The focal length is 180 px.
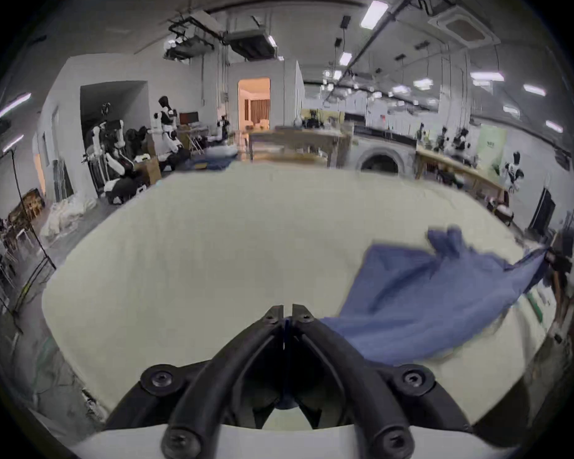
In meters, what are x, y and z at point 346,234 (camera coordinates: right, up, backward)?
(0.141, -0.011, -0.402)

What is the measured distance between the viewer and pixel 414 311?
0.582 feet

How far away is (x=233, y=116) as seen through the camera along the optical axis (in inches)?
201.91

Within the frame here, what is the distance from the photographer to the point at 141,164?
1.929m

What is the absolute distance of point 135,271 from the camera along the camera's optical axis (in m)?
0.266

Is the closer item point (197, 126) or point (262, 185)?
point (262, 185)

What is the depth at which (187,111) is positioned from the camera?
3.930 meters

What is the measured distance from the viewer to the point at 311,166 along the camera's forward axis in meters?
0.938

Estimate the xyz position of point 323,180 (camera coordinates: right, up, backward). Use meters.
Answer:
(0.156, 0.207, -0.721)

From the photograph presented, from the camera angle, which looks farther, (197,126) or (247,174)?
(197,126)

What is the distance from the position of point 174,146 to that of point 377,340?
3791 millimetres

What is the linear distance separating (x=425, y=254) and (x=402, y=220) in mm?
194

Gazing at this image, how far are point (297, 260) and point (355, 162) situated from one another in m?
1.231

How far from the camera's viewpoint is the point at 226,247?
0.344 metres

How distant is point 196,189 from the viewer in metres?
0.597

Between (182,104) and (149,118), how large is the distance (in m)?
1.274

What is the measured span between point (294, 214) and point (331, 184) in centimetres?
30.9

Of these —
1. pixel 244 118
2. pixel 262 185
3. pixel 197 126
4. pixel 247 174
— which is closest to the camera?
pixel 262 185

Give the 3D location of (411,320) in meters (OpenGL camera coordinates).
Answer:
(0.156, -0.114, -0.165)

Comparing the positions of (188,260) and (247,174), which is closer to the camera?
(188,260)

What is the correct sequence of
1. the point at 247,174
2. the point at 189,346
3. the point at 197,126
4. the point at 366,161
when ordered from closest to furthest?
the point at 189,346 → the point at 247,174 → the point at 366,161 → the point at 197,126

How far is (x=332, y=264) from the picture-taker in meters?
0.319

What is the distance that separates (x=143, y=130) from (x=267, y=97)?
4.018 meters
